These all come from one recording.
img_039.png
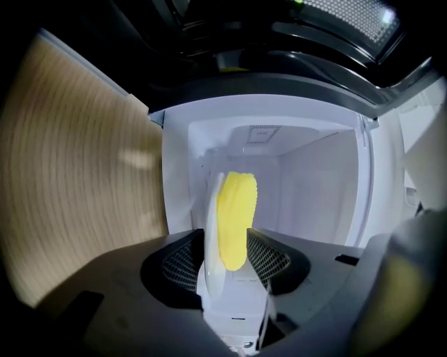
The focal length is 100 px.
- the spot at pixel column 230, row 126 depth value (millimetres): 92
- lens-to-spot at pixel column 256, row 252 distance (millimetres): 75
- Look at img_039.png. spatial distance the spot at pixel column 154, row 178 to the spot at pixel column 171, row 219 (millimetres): 44
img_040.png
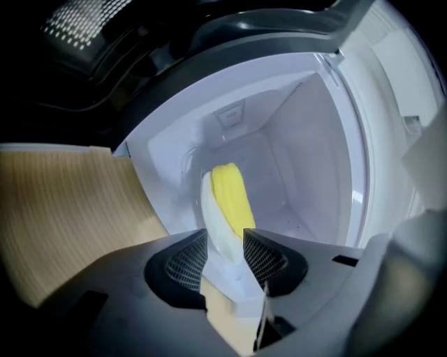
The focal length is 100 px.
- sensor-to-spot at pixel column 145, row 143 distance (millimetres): 84
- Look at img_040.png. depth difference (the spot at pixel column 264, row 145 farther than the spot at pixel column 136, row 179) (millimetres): 190
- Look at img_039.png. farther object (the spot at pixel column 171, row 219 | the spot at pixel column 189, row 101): spot at pixel column 171, row 219
